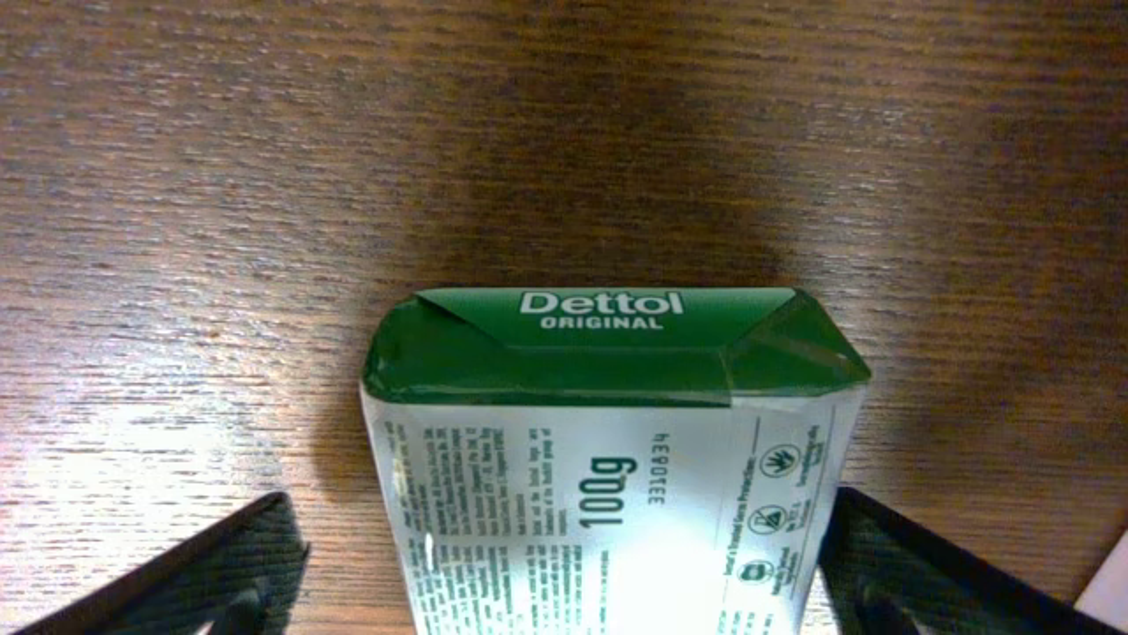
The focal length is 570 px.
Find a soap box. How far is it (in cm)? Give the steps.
Pixel: (608, 443)
Edge pixels: (376, 461), (843, 461)
Apparent size = 843 - 376 = 467 px
Real size ≈ 5.2 cm
Depth = focal length * real size / apparent size = 570 * 5.2 / 467 = 6.3 cm
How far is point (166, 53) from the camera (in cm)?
7.1
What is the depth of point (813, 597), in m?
0.11
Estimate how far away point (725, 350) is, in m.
0.06
